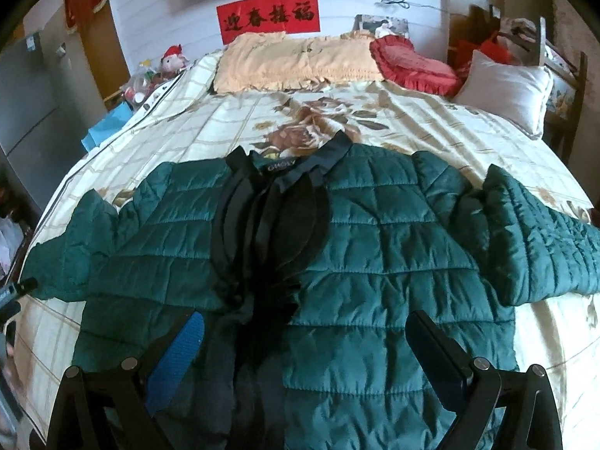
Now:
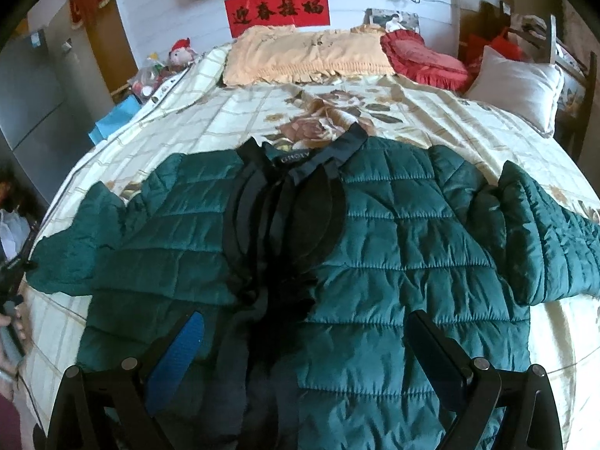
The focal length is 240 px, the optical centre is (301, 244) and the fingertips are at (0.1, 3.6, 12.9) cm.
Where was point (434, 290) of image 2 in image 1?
[415, 293]
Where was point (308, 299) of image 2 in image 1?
[292, 303]
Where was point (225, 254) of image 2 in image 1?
[213, 261]
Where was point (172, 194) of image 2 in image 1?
[162, 203]
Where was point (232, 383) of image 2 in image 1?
[221, 384]
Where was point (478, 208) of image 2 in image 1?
[460, 211]
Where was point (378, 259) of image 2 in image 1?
[360, 264]
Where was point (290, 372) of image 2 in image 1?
[275, 373]
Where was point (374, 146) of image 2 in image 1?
[358, 154]
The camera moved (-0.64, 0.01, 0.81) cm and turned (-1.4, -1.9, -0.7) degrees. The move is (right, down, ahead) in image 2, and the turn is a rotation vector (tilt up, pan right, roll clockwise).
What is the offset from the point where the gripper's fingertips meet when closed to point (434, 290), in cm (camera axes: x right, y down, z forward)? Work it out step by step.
Same point in image 1: (415, 293)
Lens distortion: too large to triangulate
Estimated depth ≈ 16.5 cm
Right of the camera ≈ 10.4 cm
Down from the camera ≈ 3.6 cm
From the fingertips = (right, down, depth) − fingertips = (10.4, 3.6, 16.5) − (0.1, 3.6, 12.9) = (10.3, 0.0, 3.6) cm
Between the fingers? no
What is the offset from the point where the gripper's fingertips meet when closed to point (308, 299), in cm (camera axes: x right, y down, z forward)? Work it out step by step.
Same point in image 1: (292, 303)
Lens distortion: small
Without the rotation = (292, 303) rotated by (1.4, 1.9, 0.7) degrees = (299, 297)
Shift in x = 299 − 308 = -9 px, too small to triangulate
Estimated depth ≈ 17.1 cm
Right of the camera = (x − centre x) × depth / focal length = (308 − 301) × 17.1 / 240 = 0.5 cm
Down from the camera = (y − centre y) × depth / focal length = (299 − 244) × 17.1 / 240 = 3.9 cm
From the fingertips = (right, down, depth) − fingertips = (0.5, 3.9, 17.1) − (0.1, 3.6, 12.9) = (0.4, 0.3, 4.2) cm
Between the fingers? no
